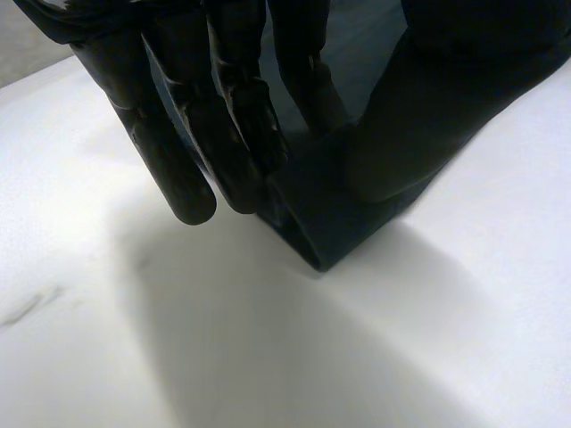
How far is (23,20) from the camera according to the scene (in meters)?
0.530

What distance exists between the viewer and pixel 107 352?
12.3 cm
